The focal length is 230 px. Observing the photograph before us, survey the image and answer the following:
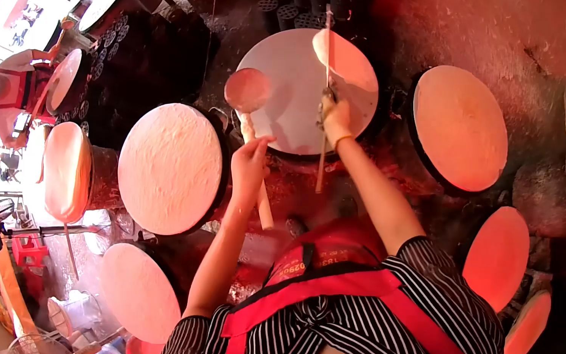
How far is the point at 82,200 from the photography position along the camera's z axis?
2.007 ft

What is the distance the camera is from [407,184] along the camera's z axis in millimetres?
795

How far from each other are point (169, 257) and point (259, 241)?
2.522 feet

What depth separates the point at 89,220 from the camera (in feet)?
4.765

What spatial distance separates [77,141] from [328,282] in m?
0.911

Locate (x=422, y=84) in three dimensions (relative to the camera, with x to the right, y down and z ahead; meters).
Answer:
(0.397, -0.264, 0.539)

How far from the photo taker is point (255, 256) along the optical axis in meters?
1.403

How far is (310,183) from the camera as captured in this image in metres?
1.405

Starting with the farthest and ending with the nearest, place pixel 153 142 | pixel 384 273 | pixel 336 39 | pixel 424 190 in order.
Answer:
pixel 424 190 > pixel 153 142 > pixel 336 39 > pixel 384 273

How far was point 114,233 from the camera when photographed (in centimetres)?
148.2

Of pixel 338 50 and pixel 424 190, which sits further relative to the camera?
pixel 424 190

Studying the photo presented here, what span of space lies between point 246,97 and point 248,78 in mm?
45

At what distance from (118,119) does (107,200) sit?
514 millimetres

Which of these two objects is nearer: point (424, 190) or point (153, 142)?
point (153, 142)

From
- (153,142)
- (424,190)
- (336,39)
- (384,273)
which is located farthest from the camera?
(424,190)

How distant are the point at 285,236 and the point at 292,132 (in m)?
0.909

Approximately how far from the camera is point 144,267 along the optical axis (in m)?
0.585

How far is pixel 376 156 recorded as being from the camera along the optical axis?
3.101 feet

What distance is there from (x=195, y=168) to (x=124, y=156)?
290 millimetres

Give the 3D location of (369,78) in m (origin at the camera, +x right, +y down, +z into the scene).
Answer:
(0.227, -0.257, 0.543)

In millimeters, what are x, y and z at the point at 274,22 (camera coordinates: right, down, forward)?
(-33, -774, 984)

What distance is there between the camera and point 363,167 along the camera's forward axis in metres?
0.409

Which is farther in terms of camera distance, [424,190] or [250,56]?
[424,190]
